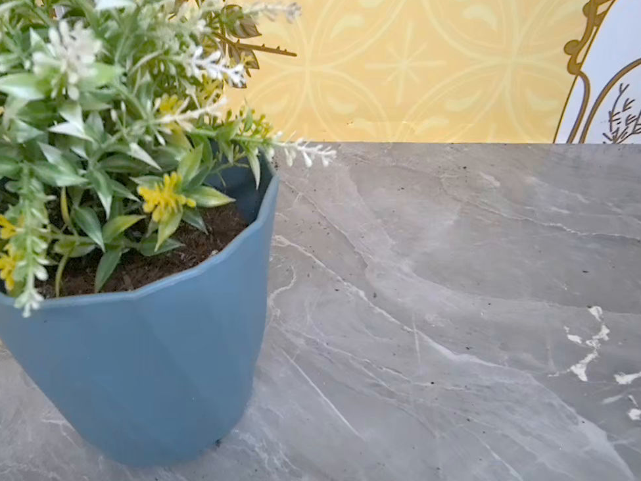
Query: For the point at (351, 216) and the point at (438, 318), which is farther from the camera?
Result: the point at (351, 216)
Query: For the point at (92, 278) and the point at (467, 453), which is farther from the camera?
Result: the point at (467, 453)
Query: For the point at (524, 447) and the point at (329, 335), which is farther from the camera?
Result: the point at (329, 335)
Query: Depth of the point at (173, 83) from the viewer? Give it in cm.
Result: It's 13.9 centimetres away.
Query: How far off is the point at (173, 83) from the point at (438, 318)? Give it in cm.
Result: I get 22.0 centimetres.
Query: Let me check the distance from the point at (329, 335) to the point at (467, 453). Give it in cm.
Result: I'd say 9.1 centimetres.
Query: Distance of the point at (92, 278) relative to the point at (524, 447)? Give it in cm.
Result: approx 21.4 centimetres
